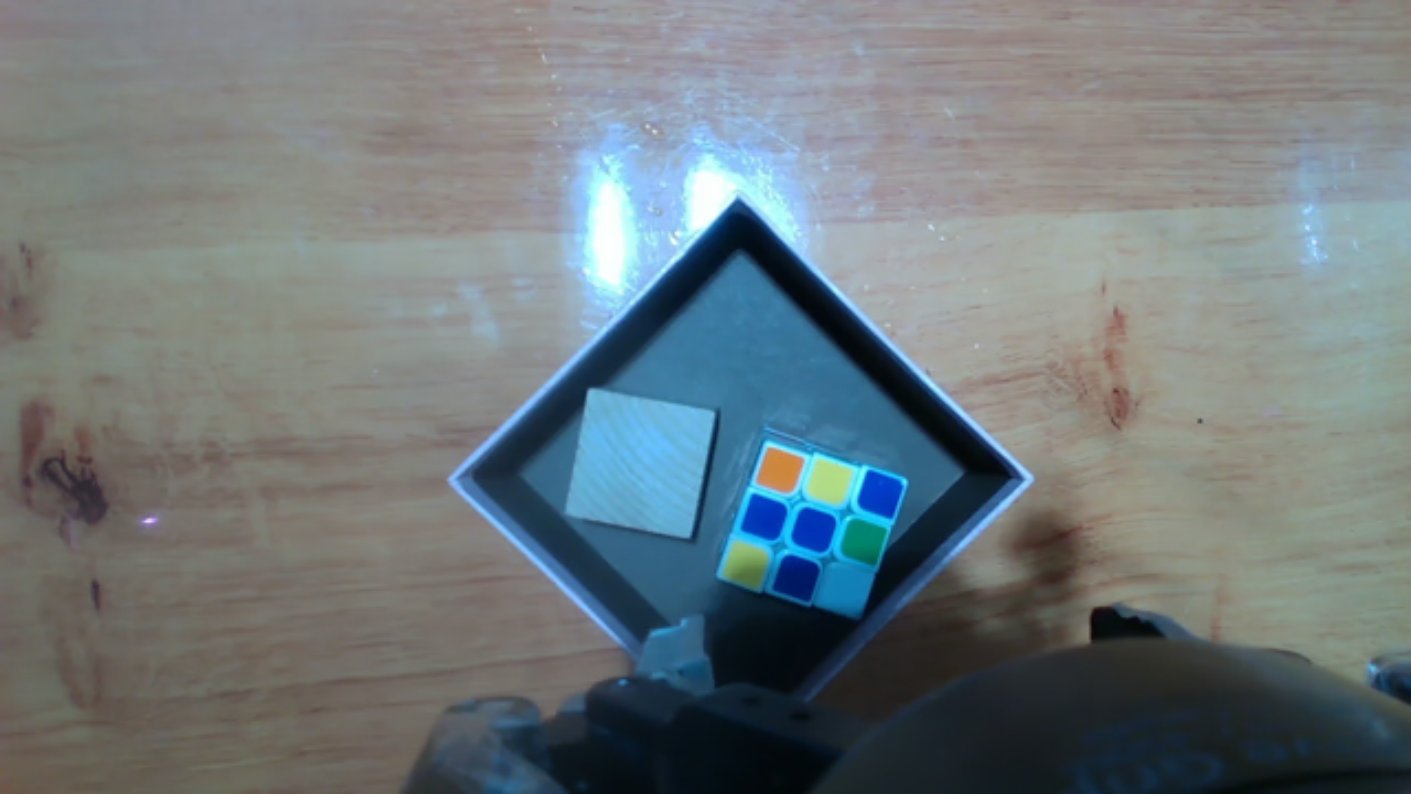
What is the depth value of the multicoloured puzzle cube at (821, 503) in inches? -> 14.3 in
Before I do anything, I need to know how wide the pale beige block at (644, 437) is. [inches] -> 1.9 in
width of the multicoloured puzzle cube at (821, 503) in inches? -> 2.1 in
Kindly provide the distance between the multicoloured puzzle cube at (821, 503) and the pale beige block at (644, 437). [inches] -> 2.7 in
Where along the depth axis is the pale beige block at (644, 437), counting from the camera in inches? -> 14.6 in
